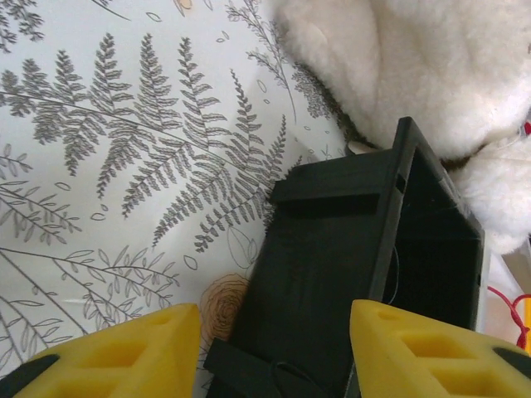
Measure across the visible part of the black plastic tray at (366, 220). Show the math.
Actual size ≈ 15.3 cm
Edges: (209, 351), (458, 204)
Size in the image = √((458 - 209)² + (351 - 204)²) = 289 px
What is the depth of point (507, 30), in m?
0.150
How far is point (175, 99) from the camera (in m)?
0.154
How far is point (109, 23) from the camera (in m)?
0.135
